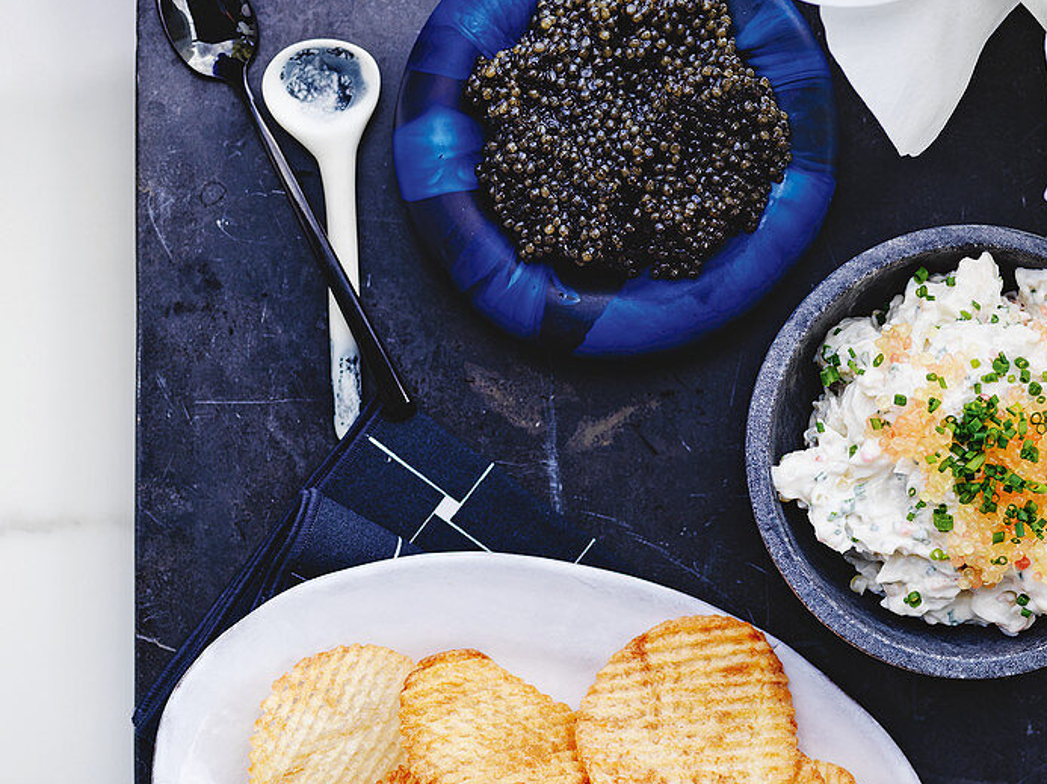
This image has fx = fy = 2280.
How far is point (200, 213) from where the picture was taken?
About 616 millimetres.
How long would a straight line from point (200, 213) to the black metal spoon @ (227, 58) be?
About 42 millimetres.
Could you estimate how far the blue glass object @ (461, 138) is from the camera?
About 594 millimetres.
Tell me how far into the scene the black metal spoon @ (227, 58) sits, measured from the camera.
About 611 millimetres.
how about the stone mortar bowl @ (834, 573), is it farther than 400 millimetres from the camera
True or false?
True.
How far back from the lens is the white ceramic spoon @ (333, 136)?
About 605 millimetres.
